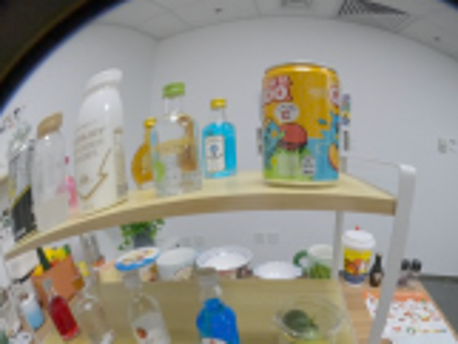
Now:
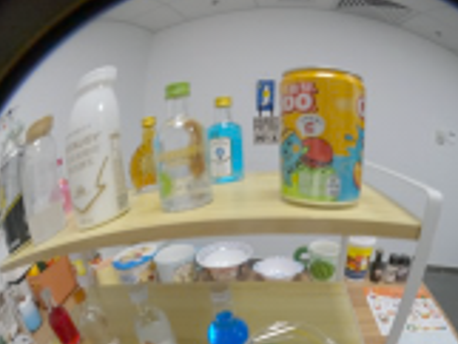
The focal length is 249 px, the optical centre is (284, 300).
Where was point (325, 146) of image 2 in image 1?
[300, 130]
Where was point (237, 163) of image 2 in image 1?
[231, 160]
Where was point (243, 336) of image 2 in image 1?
[230, 325]
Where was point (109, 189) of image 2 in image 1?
[110, 178]
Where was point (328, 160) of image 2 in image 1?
[303, 142]
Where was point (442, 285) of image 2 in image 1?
[445, 294]
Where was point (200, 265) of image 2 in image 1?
[200, 268]
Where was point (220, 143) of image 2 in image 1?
[214, 141]
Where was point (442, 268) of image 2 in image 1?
[445, 277]
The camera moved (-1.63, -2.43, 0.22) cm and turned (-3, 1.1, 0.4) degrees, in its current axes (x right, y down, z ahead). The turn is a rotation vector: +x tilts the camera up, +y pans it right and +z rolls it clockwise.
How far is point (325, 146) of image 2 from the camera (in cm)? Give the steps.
Match in image 1: (300, 130)
Lens distortion: too large to triangulate
Estimated depth ≈ 11.9 cm
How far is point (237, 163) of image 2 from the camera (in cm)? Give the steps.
Match in image 1: (231, 160)
Lens distortion: too large to triangulate
Estimated depth ≈ 22.3 cm
